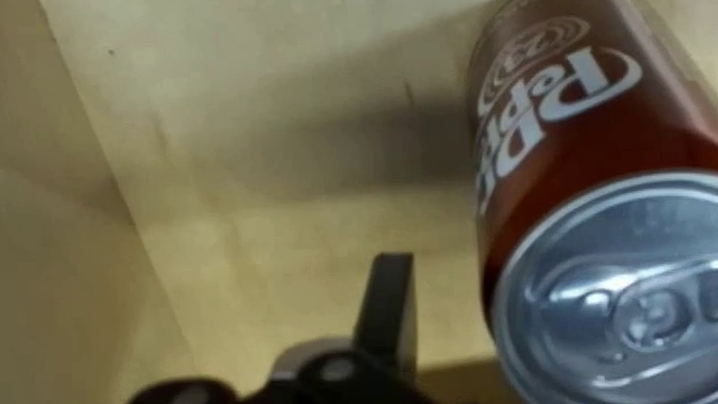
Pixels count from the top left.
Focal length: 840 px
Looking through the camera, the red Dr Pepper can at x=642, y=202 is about 0.126 metres away.
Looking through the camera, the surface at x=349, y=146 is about 0.236 metres away.
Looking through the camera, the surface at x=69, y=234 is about 0.224 metres away.
